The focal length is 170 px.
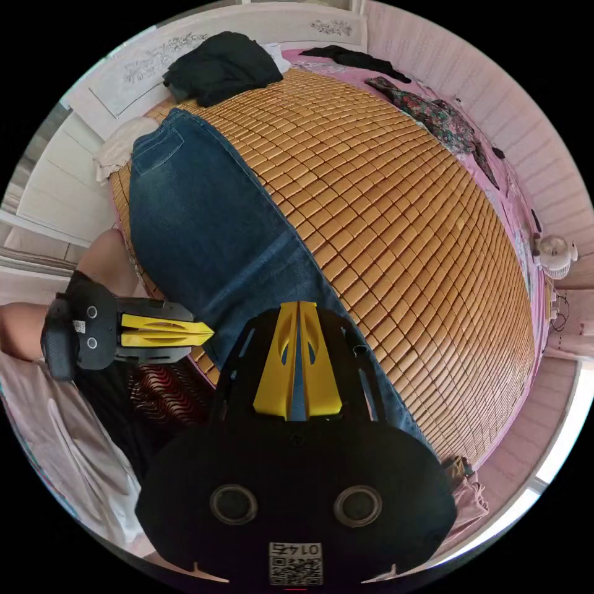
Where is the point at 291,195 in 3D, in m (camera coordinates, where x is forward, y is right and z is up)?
(0.249, -0.011, 0.175)

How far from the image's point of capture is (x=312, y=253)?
0.24 meters

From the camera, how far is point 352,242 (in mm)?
249

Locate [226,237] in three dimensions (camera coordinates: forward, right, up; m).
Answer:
(0.229, -0.106, 0.096)

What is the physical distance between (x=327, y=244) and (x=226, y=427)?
0.25 meters

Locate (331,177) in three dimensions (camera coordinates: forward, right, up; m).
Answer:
(0.252, 0.057, 0.220)

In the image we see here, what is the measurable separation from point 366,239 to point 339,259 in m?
0.06

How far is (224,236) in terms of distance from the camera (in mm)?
229

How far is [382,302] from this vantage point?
24.5cm

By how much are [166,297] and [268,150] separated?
1.057 ft

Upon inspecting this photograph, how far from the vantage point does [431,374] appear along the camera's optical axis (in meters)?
0.24

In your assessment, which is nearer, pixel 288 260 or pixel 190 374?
pixel 288 260

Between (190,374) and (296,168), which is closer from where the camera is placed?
(296,168)

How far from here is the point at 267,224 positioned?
234 mm

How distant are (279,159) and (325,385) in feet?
1.15

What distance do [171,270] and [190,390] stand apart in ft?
1.07

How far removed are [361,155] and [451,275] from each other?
293 mm

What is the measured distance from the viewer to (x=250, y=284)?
23.2cm

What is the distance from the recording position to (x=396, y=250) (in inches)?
9.86

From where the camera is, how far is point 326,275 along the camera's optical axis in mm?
244
